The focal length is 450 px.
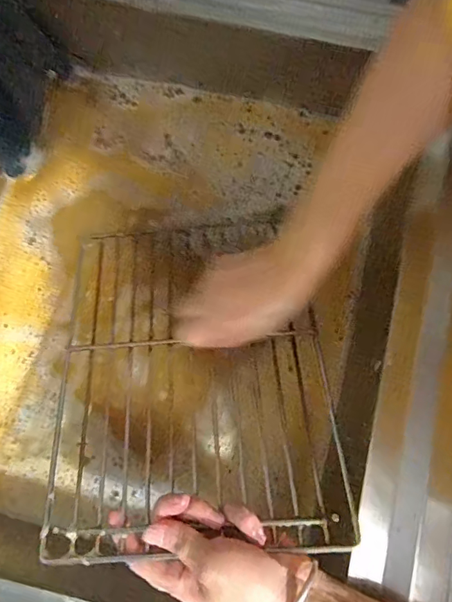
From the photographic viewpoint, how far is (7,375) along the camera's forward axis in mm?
479

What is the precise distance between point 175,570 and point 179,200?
366 mm

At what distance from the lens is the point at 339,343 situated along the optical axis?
0.415 m

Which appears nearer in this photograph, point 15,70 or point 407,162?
point 407,162

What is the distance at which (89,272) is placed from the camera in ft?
1.639

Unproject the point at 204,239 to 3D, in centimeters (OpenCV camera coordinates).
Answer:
(-2.6, -7.1, 50.5)

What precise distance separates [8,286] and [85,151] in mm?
183

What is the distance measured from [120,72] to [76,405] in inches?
15.70

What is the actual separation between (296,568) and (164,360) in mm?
230

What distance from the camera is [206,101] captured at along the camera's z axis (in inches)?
20.82

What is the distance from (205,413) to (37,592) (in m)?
0.214

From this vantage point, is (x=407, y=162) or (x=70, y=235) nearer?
(x=407, y=162)

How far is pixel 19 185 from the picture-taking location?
1.673 ft

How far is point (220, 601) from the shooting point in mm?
313

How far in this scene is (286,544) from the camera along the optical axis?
1.117 ft

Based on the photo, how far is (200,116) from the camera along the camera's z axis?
528 millimetres

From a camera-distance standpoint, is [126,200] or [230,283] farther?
[126,200]

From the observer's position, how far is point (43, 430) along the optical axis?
471mm

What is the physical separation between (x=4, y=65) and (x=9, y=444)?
1.405 feet

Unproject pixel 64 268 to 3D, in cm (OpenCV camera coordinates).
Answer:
(-18.6, -3.8, 50.0)

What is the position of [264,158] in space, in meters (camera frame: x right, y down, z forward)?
(0.044, -0.169, 0.526)
